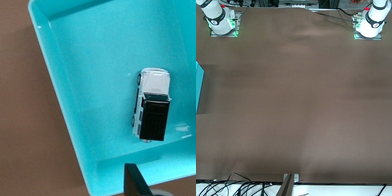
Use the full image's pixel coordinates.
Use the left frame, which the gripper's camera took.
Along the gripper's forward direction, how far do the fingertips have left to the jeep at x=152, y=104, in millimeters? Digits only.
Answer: 211
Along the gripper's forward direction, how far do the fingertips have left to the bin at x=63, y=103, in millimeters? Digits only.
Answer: 183
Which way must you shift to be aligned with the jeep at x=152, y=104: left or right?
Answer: right
